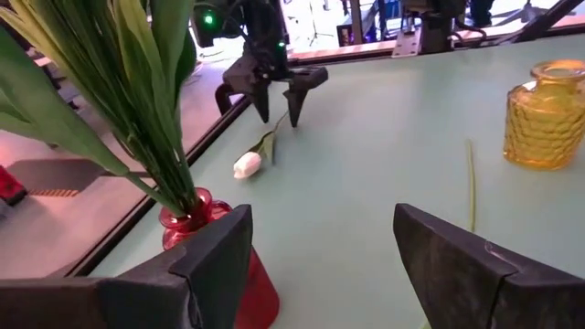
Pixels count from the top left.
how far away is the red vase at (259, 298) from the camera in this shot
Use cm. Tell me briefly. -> It's roughly 22.8 centimeters from the lens.
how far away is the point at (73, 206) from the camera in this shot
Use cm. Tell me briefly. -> It's roughly 194.2 centimeters from the lens.
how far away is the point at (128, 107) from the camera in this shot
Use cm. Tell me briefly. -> It's roughly 14.6 centimeters from the lens.
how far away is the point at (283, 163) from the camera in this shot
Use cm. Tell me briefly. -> It's roughly 43.2 centimeters from the lens.
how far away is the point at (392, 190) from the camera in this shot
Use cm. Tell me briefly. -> It's roughly 33.8 centimeters from the lens.
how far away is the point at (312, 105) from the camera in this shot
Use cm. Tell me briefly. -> It's roughly 55.4 centimeters from the lens.
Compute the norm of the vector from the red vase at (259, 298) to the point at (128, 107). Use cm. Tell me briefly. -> Estimated: 16.4 centimeters.
